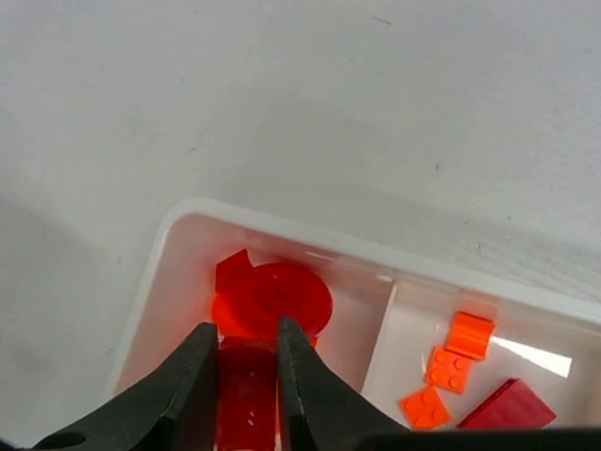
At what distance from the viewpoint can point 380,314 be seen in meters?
0.245

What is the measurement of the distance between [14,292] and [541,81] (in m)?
0.281

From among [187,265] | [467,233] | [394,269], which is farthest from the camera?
[467,233]

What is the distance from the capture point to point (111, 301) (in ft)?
0.892

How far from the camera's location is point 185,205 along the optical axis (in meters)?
0.210

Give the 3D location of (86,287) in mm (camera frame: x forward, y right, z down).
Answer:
(276, -110, 32)

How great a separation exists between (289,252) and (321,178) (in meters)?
0.058

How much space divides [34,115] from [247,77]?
0.407ft

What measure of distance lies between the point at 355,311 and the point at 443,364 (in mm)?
44

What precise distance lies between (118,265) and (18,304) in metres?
0.059

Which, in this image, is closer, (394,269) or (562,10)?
(394,269)

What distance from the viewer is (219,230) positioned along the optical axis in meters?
0.218

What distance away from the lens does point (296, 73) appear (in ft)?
0.936

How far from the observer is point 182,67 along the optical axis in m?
0.297

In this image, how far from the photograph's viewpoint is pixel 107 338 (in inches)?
10.54

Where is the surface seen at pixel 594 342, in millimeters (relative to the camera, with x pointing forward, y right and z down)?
(204, 107, 43)

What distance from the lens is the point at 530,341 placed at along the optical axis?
22.9cm

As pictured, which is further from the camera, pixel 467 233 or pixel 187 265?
pixel 467 233

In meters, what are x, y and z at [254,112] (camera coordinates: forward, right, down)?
(0.284, -0.024, -0.057)

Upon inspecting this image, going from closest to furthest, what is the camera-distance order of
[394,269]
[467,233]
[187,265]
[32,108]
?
[394,269] < [187,265] < [467,233] < [32,108]

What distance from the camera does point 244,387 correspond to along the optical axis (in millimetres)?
143

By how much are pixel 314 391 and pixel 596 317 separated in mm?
125
